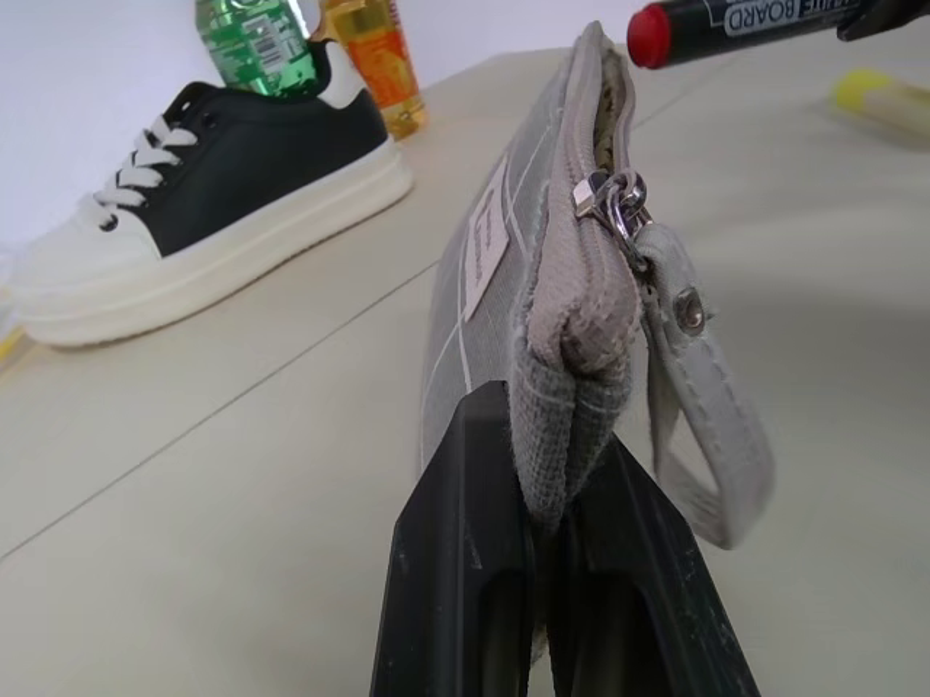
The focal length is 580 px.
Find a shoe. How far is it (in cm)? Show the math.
Pixel: (240, 180)
Edge pixels: (151, 129), (239, 288)
Size in pixels = √((239 − 151)² + (288 − 129)²) = 182 px
Actual size ≈ 11.5 cm
Depth = focal length × actual size ÷ size in pixels = 580 × 11.5 ÷ 182 = 36.6 cm
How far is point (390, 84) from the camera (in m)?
0.520
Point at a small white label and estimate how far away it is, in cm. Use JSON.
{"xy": [488, 238], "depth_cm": 14.4}
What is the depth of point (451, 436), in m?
0.073
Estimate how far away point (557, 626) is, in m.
0.066
